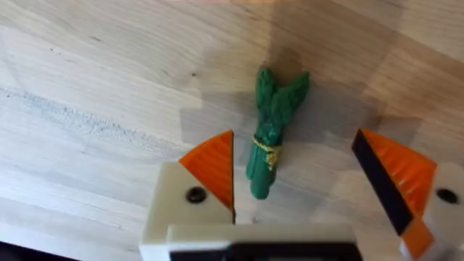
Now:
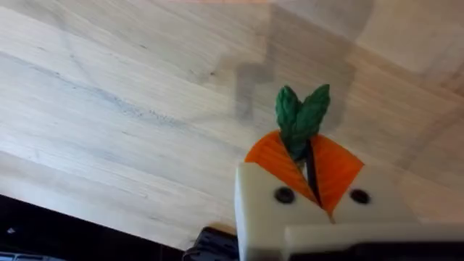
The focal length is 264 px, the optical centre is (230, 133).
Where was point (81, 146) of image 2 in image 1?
[29, 170]
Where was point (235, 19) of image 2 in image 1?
out of view
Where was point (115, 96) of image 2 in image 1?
[65, 106]
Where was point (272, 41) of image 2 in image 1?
[278, 28]
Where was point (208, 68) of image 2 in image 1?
[188, 67]
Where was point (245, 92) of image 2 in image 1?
[240, 99]
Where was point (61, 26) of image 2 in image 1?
out of view
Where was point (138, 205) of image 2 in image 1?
[111, 236]
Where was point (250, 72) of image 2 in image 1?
[246, 72]
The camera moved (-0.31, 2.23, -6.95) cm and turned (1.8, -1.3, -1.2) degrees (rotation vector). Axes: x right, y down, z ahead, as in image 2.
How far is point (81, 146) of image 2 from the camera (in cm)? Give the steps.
Match in image 1: (29, 170)
Lens distortion: small
With the camera's turn undone = (29, 170) rotated by (-1.8, 1.3, 1.2) degrees = (37, 174)
Shift in x = 37 − 81 = -44 px
Pixels from centre = 37 − 230 = -193 px
Depth = (focal length × move right − pixels from centre × move ahead) ÷ shift = (264 × (-0.31) − (-193) × (-6.95)) ÷ (-44) = (-81.84 − 1341.35) ÷ (-44) = -1423.19 ÷ (-44) = 32.3 cm
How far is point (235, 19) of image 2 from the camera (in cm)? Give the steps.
Match in image 1: out of view, so can't triangulate
Depth by eye ≈ 23.4 cm
